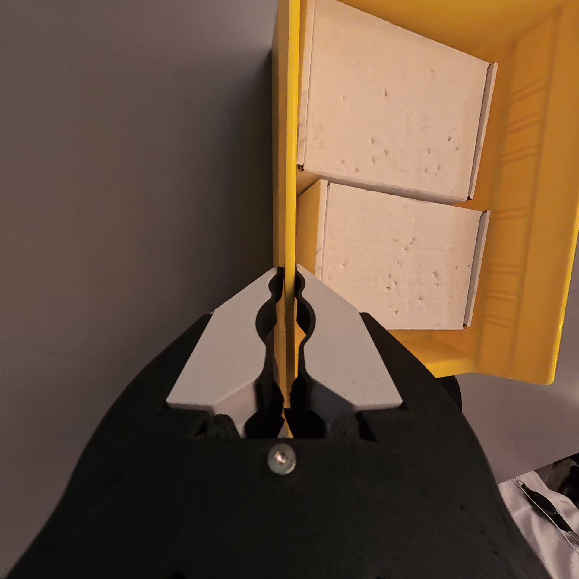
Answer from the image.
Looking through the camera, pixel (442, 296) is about 205 mm away.
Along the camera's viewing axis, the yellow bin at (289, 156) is 120 mm out.
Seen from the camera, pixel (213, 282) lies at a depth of 209 mm.
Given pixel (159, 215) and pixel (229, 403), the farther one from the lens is pixel (159, 215).
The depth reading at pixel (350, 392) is 67 mm.
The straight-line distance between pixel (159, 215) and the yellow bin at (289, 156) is 125 mm.
